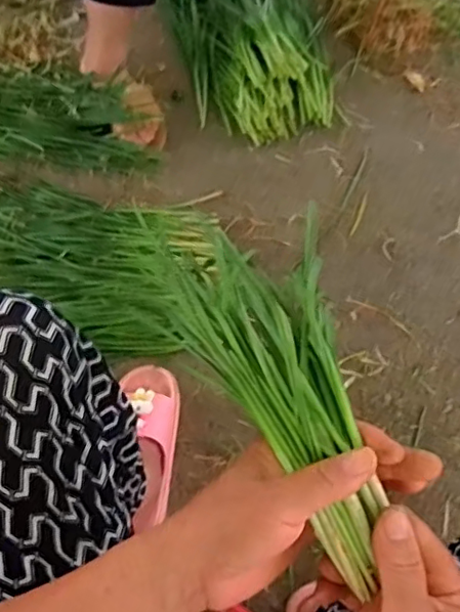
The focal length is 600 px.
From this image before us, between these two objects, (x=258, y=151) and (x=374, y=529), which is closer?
(x=374, y=529)

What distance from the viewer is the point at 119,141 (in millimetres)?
1021

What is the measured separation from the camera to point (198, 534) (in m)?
0.29

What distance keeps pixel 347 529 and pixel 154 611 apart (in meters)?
0.11

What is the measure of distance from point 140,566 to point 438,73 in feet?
3.53

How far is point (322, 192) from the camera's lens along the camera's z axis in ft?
3.29

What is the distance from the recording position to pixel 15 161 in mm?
1022

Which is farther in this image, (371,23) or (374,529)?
(371,23)

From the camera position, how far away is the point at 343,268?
3.106 ft

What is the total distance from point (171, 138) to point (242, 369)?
79.2cm

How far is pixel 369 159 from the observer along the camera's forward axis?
1033 millimetres

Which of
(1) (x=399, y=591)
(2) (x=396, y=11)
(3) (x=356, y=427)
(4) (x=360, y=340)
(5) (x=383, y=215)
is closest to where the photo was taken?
(1) (x=399, y=591)

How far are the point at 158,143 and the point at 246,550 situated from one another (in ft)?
2.81

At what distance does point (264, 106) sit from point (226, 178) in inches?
5.13

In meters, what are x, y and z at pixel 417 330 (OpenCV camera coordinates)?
(0.279, 0.037, 0.903)

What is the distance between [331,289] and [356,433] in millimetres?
632

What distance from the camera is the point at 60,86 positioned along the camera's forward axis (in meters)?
1.05

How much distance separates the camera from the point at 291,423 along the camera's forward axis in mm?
318

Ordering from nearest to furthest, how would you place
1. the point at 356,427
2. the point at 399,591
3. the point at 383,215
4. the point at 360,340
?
the point at 399,591
the point at 356,427
the point at 360,340
the point at 383,215

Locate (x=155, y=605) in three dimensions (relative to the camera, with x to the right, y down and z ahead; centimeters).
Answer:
(-3.8, 15.1, 29.1)

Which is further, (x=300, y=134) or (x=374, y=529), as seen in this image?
(x=300, y=134)

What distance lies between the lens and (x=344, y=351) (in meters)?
0.89

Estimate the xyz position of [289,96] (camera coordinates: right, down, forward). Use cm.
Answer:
(9.9, -35.0, 103.1)
